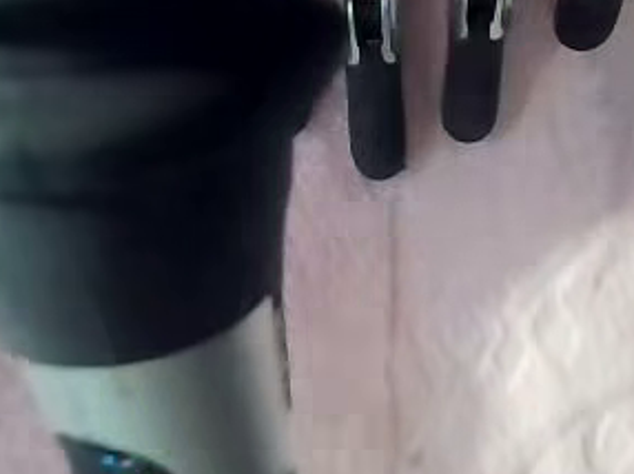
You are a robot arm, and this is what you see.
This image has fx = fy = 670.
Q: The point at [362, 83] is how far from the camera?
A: Somewhere near 14.0 cm.
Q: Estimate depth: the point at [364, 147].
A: It's 15.0 cm away.
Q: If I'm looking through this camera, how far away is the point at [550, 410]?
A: Looks like 16.9 cm.
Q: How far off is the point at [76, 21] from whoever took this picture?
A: It's roughly 4.6 cm from the lens.
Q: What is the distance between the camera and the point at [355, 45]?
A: It's about 13.0 cm away.
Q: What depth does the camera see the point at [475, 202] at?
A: Somewhere near 16.1 cm.
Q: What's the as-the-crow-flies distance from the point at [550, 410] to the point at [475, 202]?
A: About 5.8 cm, straight-line.
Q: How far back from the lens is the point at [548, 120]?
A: It's roughly 15.9 cm from the lens.
